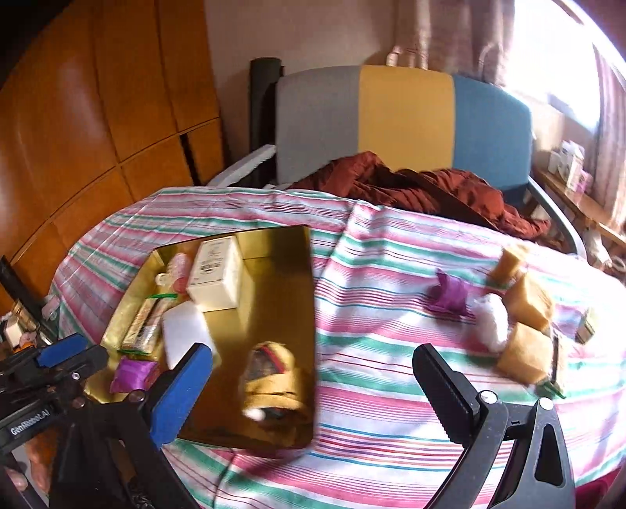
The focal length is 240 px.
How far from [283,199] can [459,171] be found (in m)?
0.486

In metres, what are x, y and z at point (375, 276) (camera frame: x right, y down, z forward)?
(0.088, 0.003, 0.323)

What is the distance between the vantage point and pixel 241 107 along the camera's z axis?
1.127 metres

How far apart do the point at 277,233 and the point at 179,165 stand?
1063 millimetres

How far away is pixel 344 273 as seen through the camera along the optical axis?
341 mm

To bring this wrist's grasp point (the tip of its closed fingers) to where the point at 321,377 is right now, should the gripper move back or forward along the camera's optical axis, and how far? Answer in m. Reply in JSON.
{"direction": "forward", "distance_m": 0.099}

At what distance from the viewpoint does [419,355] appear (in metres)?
0.098

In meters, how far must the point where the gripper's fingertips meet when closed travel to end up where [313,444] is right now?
0.084

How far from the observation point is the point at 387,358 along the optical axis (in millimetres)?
236

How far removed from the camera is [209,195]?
0.599 metres

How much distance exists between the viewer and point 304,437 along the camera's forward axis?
18.5 centimetres

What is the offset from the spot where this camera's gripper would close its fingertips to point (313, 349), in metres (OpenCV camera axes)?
(0.001, 0.045, 0.124)

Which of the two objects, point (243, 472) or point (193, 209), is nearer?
point (243, 472)

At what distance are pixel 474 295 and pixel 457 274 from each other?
0.043 meters

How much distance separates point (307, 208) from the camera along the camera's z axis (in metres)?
0.464

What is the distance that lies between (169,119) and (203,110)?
26.2 cm

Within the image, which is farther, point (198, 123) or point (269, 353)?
point (198, 123)

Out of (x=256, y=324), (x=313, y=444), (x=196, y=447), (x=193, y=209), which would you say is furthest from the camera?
(x=193, y=209)

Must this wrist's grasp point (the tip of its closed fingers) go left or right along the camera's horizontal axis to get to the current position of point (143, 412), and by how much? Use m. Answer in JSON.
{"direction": "left", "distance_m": 0.058}

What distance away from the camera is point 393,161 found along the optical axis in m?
0.842

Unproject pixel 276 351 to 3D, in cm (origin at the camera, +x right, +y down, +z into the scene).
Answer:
(-3.0, 6.4, 19.4)

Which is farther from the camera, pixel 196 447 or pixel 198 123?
pixel 198 123

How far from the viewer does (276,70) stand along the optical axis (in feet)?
2.828

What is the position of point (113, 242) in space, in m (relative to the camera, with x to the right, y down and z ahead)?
(-0.569, -0.091, 0.514)

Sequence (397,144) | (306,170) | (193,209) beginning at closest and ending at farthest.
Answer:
(193,209) → (397,144) → (306,170)

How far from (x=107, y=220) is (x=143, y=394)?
94.3 centimetres

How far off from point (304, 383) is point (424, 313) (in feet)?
0.563
